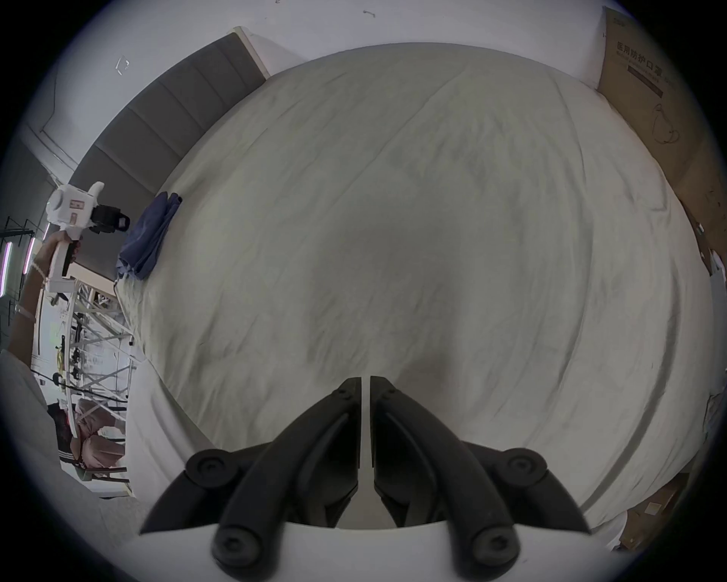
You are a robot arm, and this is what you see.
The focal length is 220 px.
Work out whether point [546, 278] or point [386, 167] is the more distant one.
I'd go with point [386, 167].
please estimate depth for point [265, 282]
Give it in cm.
Close to 18.5 cm.
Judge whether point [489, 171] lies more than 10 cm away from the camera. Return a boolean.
true
